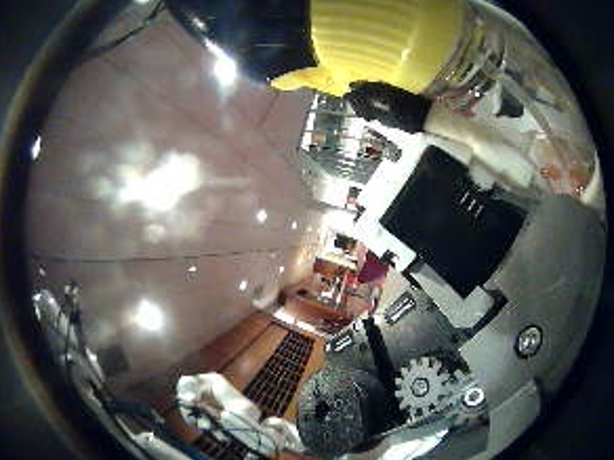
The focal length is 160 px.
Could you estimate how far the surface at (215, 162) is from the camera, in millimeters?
About 2198 millimeters.
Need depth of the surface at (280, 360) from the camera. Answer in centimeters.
About 303.2 centimeters.
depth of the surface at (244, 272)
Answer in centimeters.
About 366.9 centimeters.
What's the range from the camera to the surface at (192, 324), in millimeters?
About 2424 millimeters.
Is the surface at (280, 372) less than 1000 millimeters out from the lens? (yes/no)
No.
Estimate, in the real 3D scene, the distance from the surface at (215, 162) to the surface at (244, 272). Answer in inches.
About 99.3 inches.
